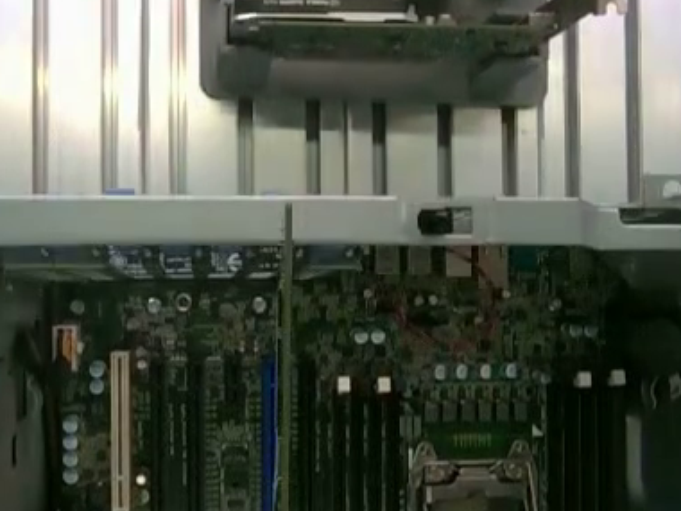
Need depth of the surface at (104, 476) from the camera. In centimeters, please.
36.6 centimeters

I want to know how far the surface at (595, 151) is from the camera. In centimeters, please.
46.2 centimeters

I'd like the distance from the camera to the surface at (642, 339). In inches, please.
16.2 inches

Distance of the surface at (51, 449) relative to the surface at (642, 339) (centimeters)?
33.1 centimeters

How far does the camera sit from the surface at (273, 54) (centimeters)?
39.3 centimeters

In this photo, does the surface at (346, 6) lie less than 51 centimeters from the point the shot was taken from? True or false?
True

